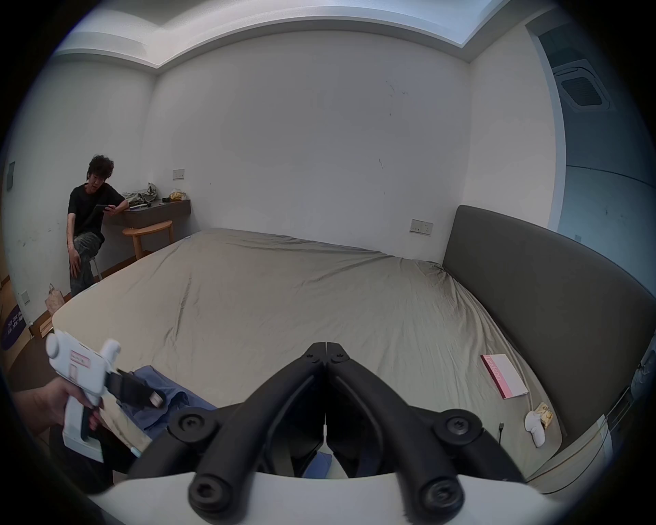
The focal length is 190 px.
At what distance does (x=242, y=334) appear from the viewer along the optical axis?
529 mm

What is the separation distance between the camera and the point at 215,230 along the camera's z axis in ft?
4.680

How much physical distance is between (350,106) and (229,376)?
159.8 centimetres

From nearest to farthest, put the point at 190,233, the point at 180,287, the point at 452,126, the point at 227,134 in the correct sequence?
the point at 180,287, the point at 452,126, the point at 227,134, the point at 190,233

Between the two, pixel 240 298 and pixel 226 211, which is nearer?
pixel 240 298

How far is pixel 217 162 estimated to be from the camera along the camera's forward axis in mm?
1313

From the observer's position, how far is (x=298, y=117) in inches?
44.87

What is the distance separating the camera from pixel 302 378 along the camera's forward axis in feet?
0.245

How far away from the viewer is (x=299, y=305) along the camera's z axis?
717mm

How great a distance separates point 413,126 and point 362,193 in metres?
0.647

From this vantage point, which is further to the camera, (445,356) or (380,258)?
(380,258)

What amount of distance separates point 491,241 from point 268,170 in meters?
1.543

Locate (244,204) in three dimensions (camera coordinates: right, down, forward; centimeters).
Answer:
(-67.5, -46.8, 143.0)

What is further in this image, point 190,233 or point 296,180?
point 190,233

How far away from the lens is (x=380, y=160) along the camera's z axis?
1.206 m

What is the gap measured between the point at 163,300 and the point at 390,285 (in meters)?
1.039

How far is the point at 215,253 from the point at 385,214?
1170 mm

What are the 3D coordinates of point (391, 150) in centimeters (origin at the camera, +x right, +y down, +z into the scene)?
(44.0, -78.4, 116.9)

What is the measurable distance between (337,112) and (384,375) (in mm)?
1513

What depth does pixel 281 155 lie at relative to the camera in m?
1.260

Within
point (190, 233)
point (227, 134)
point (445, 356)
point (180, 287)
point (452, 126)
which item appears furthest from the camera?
point (190, 233)

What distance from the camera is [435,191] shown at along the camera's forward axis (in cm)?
122.9

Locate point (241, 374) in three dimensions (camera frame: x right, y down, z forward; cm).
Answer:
(-21.8, 28.0, 40.6)
